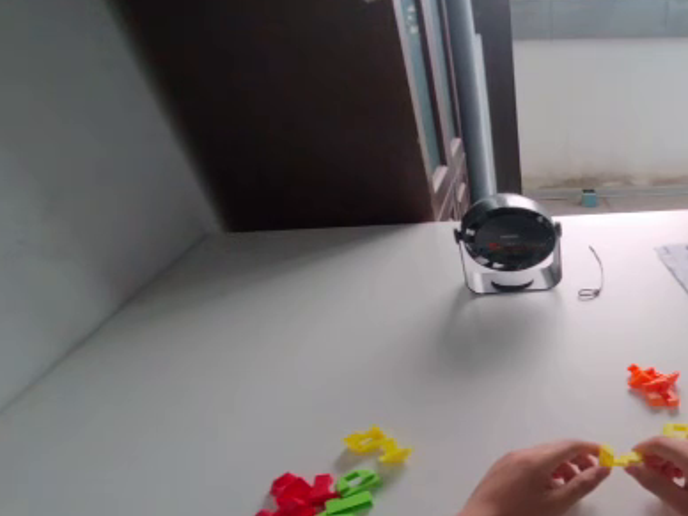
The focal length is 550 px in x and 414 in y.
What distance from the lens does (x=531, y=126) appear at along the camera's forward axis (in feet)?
10.697

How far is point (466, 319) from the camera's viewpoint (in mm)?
800

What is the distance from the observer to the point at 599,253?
35.75 inches

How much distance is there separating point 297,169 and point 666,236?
2.375 feet

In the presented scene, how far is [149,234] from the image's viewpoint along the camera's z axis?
44.56 inches

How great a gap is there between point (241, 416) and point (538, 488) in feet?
1.465

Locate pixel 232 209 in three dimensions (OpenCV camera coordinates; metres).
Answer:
(-0.199, -0.119, 1.304)

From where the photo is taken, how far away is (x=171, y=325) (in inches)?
36.93

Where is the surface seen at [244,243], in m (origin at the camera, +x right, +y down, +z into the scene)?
(-0.174, -0.030, 1.239)

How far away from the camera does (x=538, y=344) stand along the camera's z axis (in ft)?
2.227

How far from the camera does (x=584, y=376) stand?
59.0cm

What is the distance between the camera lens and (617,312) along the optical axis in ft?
2.325

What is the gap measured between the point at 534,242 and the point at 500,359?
241 millimetres

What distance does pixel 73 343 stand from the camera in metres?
0.905

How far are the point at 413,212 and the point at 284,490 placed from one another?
83.0 cm

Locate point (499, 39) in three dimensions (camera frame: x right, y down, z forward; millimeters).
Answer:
(508, -933, 1920)
